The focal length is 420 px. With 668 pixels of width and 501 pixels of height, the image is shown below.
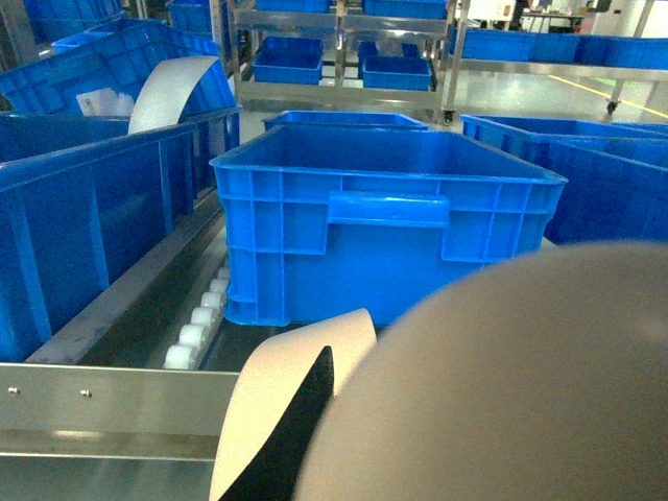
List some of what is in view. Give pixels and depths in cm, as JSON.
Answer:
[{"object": "beige tray", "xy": [501, 387], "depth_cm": 5.3}]

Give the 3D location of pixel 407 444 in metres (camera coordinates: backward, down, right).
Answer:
(-0.054, 0.024, 0.008)

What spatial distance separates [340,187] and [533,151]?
0.546 metres

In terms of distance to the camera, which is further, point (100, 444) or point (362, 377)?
point (100, 444)

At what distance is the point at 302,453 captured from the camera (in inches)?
3.04

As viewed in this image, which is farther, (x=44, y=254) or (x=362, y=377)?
(x=44, y=254)

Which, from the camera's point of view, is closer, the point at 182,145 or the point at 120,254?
the point at 120,254

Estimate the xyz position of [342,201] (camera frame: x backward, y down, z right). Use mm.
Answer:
(-351, -47, 0)

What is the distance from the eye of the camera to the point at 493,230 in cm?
37.5

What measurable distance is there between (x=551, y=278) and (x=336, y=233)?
0.317 meters

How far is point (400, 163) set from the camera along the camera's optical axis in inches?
29.93

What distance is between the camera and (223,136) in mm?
975

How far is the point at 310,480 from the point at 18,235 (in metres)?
0.368

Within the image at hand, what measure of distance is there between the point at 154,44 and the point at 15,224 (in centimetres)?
50.8

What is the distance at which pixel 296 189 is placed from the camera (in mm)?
359

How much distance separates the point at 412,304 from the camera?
0.410 meters

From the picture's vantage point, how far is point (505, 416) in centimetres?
5.1

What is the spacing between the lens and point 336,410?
68mm
